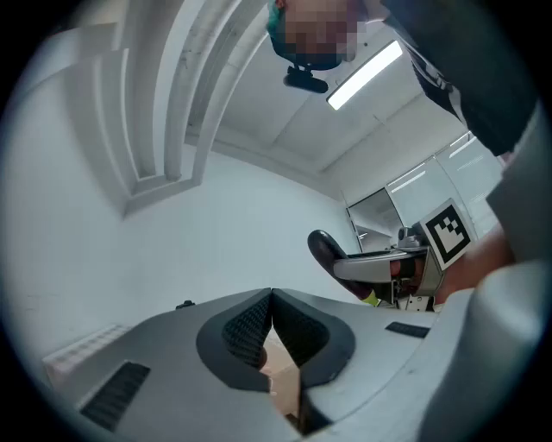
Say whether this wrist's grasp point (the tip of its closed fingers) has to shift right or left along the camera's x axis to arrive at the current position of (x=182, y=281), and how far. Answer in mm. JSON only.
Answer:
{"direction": "left", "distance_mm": 627}

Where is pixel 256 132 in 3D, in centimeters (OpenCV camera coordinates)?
(-34.5, -152.5, 197.4)

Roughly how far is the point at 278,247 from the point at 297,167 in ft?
6.19

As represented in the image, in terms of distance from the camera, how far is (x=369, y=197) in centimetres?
243.1

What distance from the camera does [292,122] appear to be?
194.2 cm

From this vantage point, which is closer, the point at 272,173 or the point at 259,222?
the point at 259,222

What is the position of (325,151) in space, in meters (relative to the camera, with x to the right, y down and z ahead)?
(1.077, -1.538, 2.575)

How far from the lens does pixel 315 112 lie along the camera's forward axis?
1790 millimetres

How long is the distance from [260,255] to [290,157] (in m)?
2.15

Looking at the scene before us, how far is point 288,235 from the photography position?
1.40 m

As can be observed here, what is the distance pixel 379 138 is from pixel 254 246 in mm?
3219

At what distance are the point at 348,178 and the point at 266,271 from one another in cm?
279.2

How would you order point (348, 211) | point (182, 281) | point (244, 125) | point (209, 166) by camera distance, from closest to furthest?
point (182, 281) < point (209, 166) < point (244, 125) < point (348, 211)

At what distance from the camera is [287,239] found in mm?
1368

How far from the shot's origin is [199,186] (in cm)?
104.4

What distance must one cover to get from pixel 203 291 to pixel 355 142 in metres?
3.51

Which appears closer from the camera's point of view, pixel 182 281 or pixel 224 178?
pixel 182 281

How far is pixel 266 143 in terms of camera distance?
7.163 ft

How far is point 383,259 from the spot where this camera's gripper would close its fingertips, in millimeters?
120

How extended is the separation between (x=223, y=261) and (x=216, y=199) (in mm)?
537

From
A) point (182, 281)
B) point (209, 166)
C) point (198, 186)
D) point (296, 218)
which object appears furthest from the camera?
point (296, 218)

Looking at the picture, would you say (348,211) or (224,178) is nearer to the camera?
(224,178)

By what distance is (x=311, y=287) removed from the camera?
1.28 meters

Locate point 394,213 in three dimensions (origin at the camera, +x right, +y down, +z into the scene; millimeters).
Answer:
(2360, -151, 2085)

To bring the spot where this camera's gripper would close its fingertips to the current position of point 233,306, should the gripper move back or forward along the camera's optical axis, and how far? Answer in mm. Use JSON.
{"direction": "back", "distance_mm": 43}

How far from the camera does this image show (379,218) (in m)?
2.33

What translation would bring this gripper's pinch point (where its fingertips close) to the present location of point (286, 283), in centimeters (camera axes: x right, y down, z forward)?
(8.6, 52.8, 103.0)
